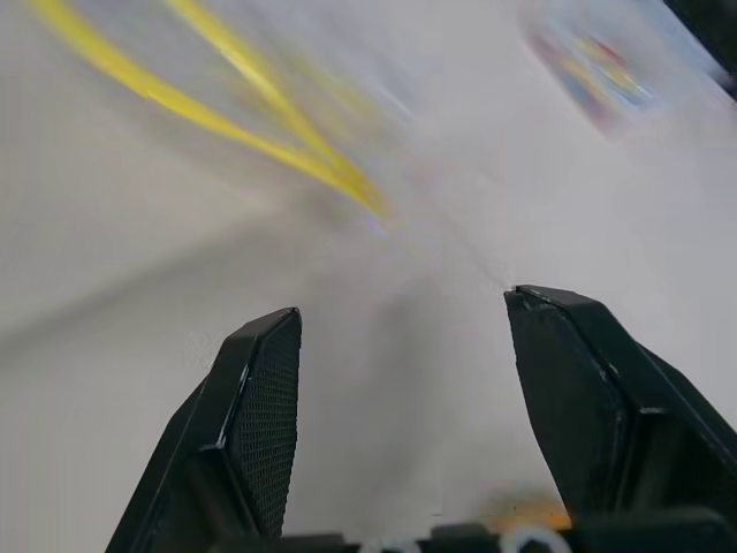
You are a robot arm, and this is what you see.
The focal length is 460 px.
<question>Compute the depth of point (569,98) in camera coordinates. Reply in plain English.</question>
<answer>From the viewpoint of this photo, point (569,98) is 31.3 centimeters away.</answer>
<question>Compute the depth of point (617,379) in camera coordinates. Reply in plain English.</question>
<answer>From the viewpoint of this photo, point (617,379) is 6.2 centimeters away.</answer>
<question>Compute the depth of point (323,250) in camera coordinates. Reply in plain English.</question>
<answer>From the viewpoint of this photo, point (323,250) is 17.0 centimeters away.</answer>
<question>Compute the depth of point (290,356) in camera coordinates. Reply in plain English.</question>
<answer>From the viewpoint of this photo, point (290,356) is 9.4 centimeters away.</answer>
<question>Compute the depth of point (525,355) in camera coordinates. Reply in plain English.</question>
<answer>From the viewpoint of this photo, point (525,355) is 9.2 centimeters away.</answer>
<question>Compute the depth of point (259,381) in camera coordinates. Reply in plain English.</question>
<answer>From the viewpoint of this photo, point (259,381) is 7.3 centimeters away.</answer>
